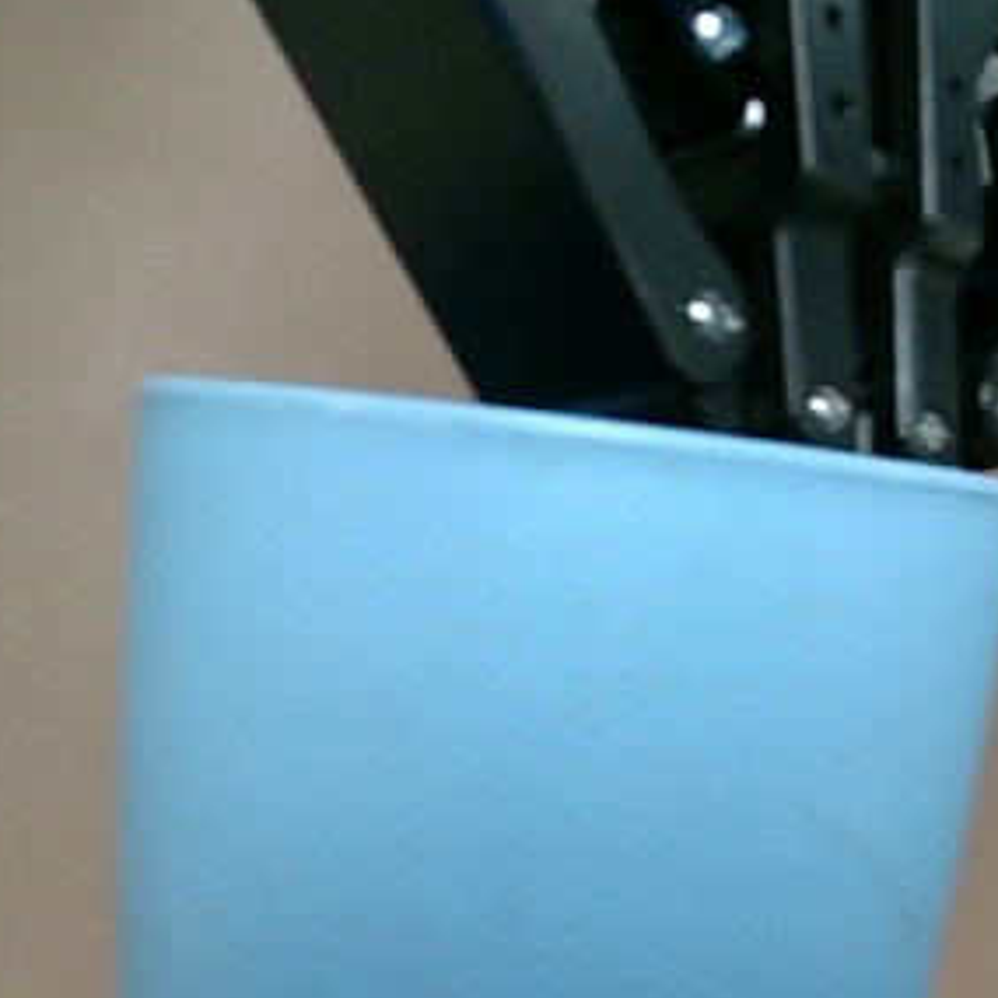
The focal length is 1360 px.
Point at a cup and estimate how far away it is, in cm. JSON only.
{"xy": [555, 740], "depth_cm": 9.8}
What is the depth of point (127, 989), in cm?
11.6
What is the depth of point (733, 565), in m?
0.098
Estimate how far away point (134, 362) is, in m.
0.633
